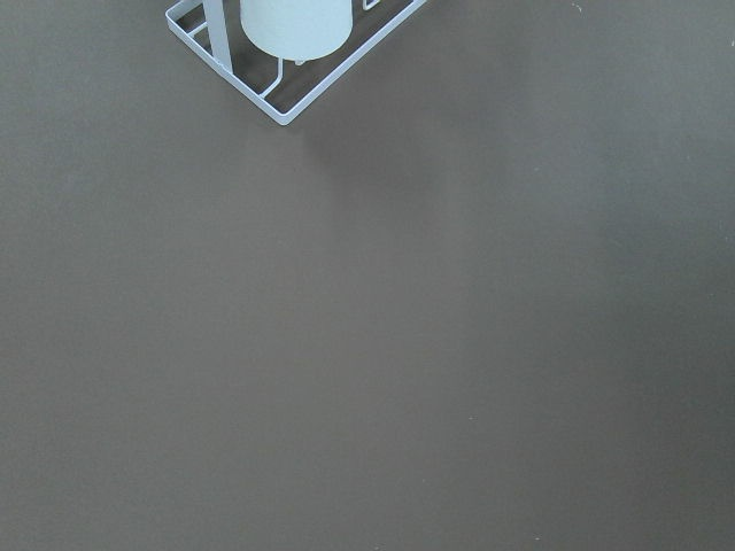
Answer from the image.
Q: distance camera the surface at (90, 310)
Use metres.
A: The range from the camera to the surface at (90, 310) is 0.361 metres.
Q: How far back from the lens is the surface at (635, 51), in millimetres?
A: The distance between the lens and the surface at (635, 51) is 504 millimetres.
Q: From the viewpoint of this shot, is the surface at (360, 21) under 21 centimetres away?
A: No.
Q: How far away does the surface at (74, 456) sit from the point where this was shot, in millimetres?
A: Relative to the camera, the surface at (74, 456) sits at a depth of 335 millimetres.
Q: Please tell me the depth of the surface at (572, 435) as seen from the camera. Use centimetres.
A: Looking through the camera, the surface at (572, 435) is about 39.0 centimetres away.
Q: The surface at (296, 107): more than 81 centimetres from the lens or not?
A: No.
